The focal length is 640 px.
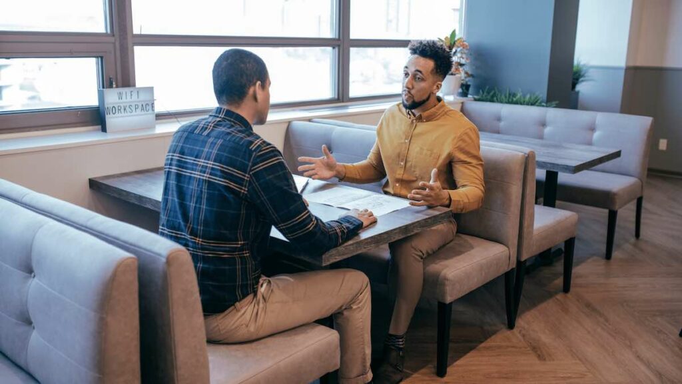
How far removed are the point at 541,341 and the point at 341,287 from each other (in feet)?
4.01

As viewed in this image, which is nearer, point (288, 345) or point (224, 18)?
point (288, 345)

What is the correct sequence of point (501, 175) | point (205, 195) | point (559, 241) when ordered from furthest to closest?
point (559, 241) > point (501, 175) > point (205, 195)

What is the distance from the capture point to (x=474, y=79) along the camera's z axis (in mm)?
5121

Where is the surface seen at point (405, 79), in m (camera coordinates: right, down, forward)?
(0.25, -0.44, 2.52)

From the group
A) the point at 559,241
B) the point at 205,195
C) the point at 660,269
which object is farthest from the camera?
the point at 660,269

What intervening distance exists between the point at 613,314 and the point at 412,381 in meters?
1.18

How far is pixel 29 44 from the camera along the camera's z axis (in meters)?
2.61

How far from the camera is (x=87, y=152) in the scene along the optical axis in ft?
8.43

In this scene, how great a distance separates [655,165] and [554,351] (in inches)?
163

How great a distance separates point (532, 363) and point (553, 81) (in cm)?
283

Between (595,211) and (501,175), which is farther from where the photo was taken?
(595,211)

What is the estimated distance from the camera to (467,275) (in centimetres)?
241

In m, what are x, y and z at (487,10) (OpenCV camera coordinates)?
(1.13, -1.41, 4.96)

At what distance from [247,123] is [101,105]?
132 cm

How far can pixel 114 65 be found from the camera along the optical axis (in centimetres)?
290

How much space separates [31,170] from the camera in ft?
7.93

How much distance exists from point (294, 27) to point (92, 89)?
1.41m

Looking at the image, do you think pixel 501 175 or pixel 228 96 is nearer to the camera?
pixel 228 96

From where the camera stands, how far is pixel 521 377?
7.95 ft

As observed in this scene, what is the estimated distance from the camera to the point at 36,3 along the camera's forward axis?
8.64 ft

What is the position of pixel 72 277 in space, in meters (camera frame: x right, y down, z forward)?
(-0.55, 0.18, 1.32)

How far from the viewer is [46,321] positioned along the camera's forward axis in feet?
4.67
